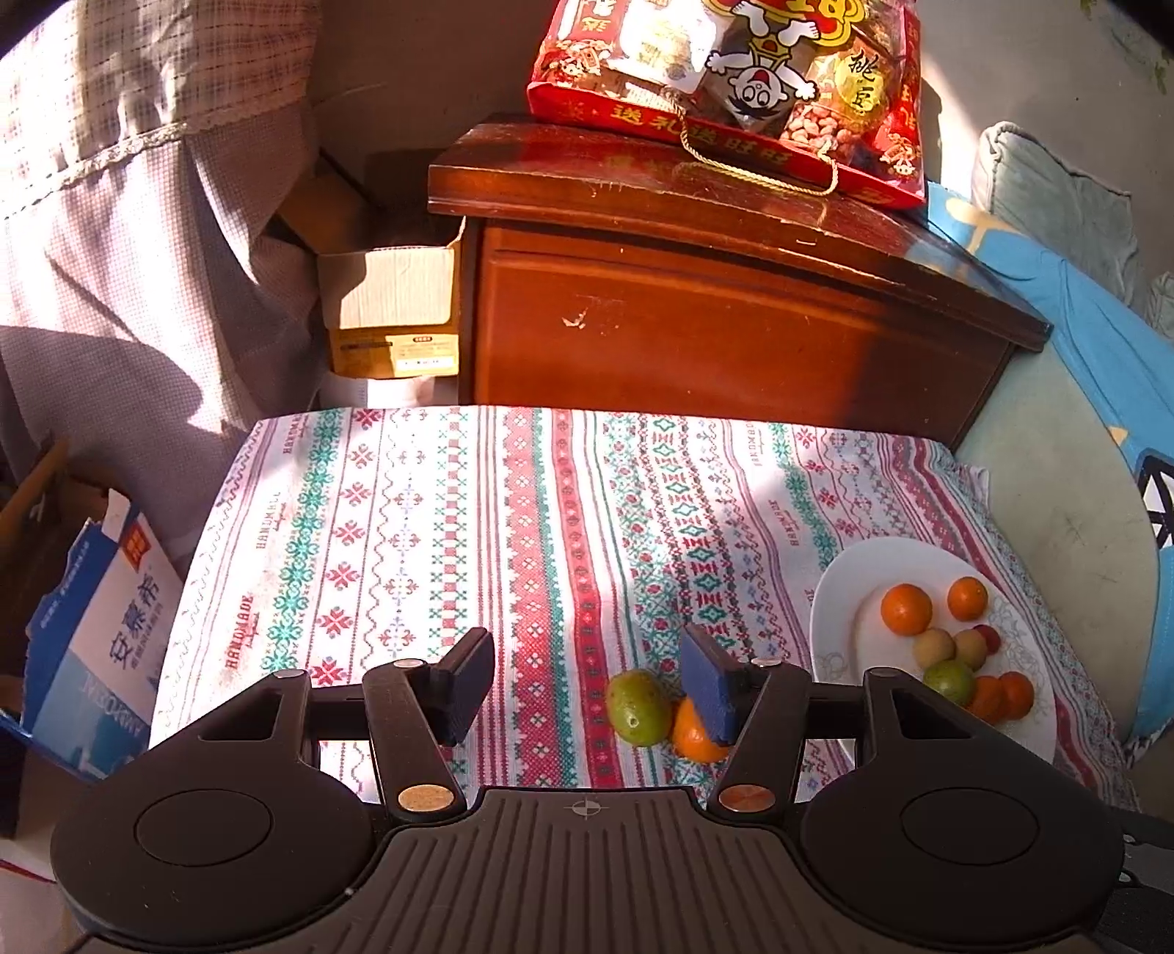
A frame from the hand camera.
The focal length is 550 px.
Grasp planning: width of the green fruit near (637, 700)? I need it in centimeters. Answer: approximately 2.7 centimeters
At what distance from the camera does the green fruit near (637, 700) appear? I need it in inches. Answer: approximately 8.7 inches
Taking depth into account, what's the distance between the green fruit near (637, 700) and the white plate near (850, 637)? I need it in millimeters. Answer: approximately 137 millimeters
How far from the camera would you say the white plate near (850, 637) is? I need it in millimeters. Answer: approximately 276 millimeters
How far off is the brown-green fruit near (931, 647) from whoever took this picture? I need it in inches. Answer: approximately 10.3 inches
